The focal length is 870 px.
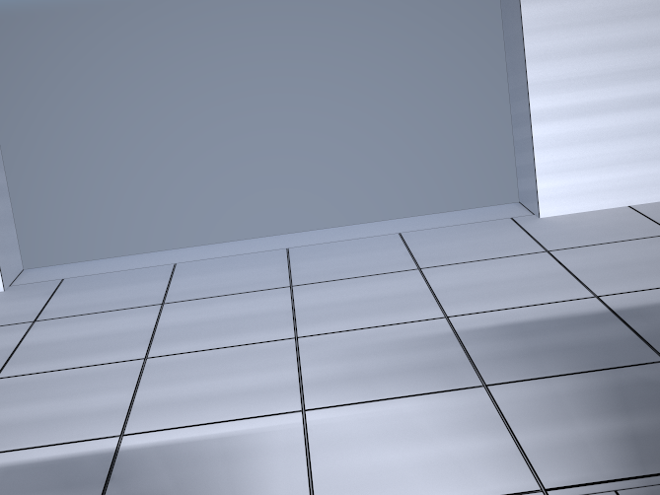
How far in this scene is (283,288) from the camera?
13.4ft

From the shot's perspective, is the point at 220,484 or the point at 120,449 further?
the point at 120,449

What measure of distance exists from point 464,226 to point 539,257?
663 mm

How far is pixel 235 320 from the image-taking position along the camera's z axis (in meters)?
3.78

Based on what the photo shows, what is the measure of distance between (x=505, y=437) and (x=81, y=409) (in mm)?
1473

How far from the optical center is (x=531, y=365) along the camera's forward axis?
309cm

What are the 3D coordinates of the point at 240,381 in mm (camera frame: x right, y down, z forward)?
(-326, 476, 3226)

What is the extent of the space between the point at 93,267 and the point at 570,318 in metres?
2.60

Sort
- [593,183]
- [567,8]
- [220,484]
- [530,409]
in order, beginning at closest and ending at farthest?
[220,484] < [530,409] < [567,8] < [593,183]

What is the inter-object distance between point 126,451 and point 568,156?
110 inches

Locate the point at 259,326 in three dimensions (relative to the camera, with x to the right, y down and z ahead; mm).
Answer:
(-293, 325, 3691)

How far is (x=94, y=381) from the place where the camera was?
3369 mm

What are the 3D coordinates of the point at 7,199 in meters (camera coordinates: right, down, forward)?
(-1.78, -0.26, 4.73)

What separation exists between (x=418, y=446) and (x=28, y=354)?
6.03ft

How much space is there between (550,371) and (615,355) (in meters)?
0.24

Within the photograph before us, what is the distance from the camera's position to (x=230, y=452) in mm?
2767

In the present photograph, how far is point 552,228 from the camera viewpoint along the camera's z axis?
4.47m

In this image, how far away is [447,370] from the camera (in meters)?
3.12

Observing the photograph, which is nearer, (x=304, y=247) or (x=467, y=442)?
(x=467, y=442)

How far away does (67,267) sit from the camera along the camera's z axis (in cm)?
484

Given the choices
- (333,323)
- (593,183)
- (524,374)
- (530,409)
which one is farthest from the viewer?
(593,183)

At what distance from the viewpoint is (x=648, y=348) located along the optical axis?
311 cm

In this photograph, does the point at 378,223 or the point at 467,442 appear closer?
the point at 467,442
